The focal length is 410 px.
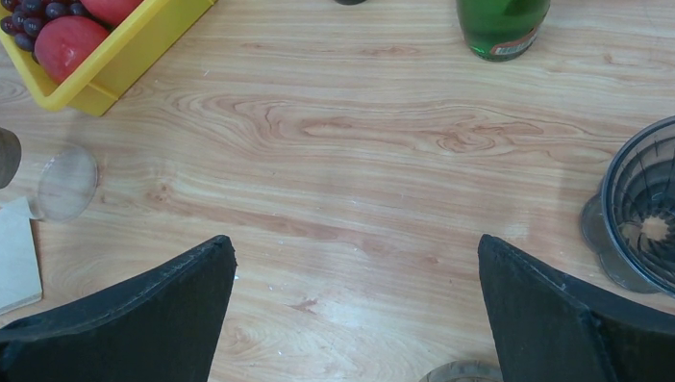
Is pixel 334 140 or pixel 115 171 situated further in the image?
pixel 115 171

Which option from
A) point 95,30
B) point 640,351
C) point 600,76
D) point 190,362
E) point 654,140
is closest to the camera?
point 640,351

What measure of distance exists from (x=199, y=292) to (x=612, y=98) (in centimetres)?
33.0

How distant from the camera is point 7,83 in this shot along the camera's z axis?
0.548 meters

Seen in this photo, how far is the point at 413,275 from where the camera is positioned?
32.3 cm

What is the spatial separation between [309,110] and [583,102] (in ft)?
0.763

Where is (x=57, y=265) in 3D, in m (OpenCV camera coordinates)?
(-0.296, 0.078, 0.445)

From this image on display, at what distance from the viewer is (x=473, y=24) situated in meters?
0.303

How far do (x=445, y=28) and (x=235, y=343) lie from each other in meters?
0.334

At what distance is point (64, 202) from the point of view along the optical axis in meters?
0.463

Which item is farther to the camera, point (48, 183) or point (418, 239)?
point (48, 183)

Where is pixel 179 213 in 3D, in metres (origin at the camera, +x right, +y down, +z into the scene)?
(-0.154, 0.022, 0.411)

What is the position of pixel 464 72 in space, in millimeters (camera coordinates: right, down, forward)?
(110, -102, 351)

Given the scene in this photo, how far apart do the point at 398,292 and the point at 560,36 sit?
249mm

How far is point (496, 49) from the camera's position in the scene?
31.9 cm

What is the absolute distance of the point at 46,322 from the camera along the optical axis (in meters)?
0.075

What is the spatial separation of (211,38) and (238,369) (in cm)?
33.6

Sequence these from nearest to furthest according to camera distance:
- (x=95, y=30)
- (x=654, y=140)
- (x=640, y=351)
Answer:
(x=640, y=351)
(x=654, y=140)
(x=95, y=30)

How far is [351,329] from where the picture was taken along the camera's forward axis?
0.329 m

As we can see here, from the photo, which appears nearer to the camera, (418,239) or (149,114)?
(418,239)

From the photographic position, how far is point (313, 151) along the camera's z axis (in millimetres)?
379

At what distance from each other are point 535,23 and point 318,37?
0.659 feet

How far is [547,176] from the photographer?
1.012ft
